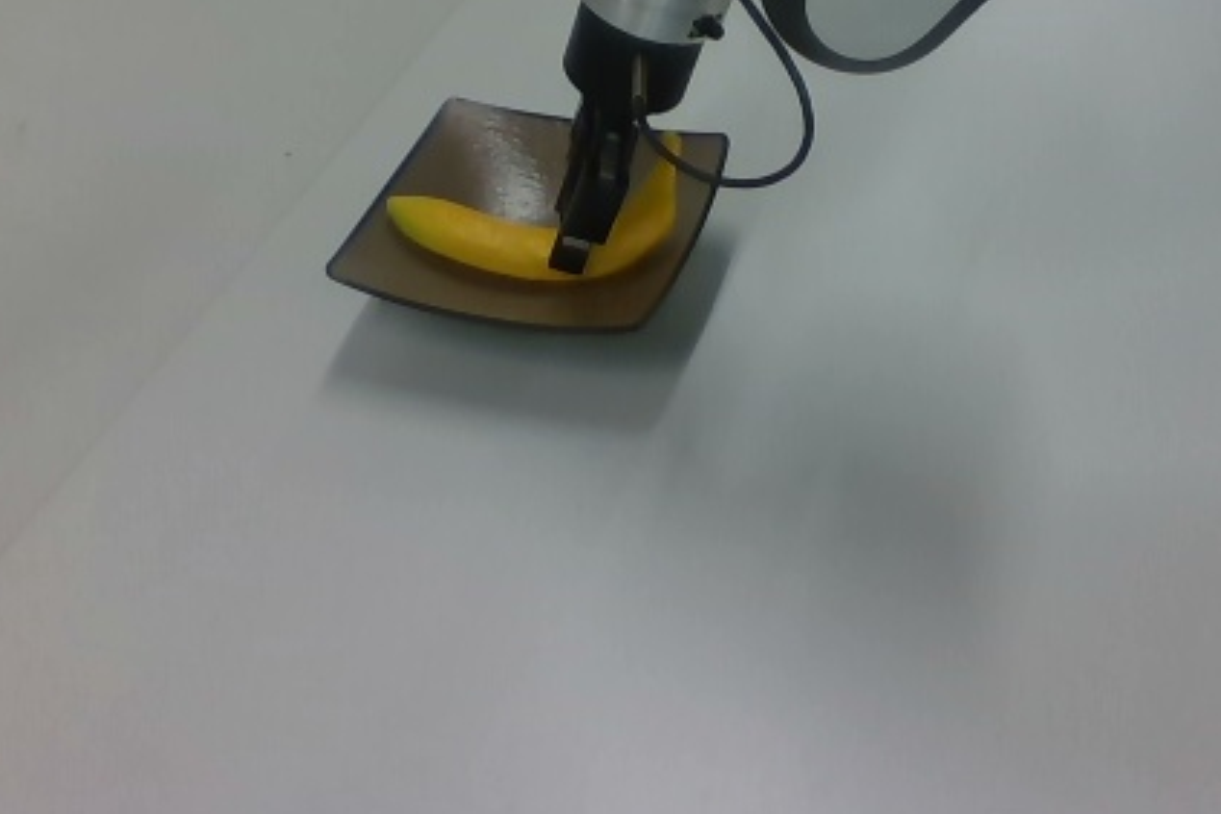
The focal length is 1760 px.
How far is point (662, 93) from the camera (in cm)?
99.5
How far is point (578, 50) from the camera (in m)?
0.995
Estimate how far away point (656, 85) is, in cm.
98.9
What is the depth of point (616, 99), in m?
0.993
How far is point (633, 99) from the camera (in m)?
0.992
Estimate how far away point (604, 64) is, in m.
0.984
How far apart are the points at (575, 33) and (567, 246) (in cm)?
13.7
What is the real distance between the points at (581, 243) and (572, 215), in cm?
4.5
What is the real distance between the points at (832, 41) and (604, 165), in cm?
18.9
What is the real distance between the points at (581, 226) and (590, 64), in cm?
9.9
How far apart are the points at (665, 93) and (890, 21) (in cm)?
18.6
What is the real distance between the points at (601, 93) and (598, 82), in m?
0.007
